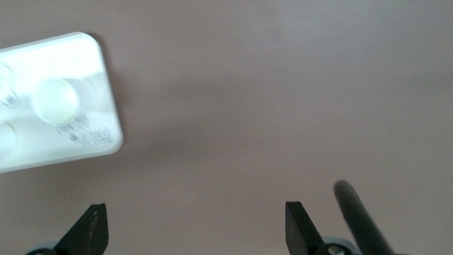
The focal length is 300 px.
Relative move from jaws to the cup at (60, 98) (centimetres)? Answer: Left by 24.1 cm, then up by 1.7 cm, then forward by 33.7 cm
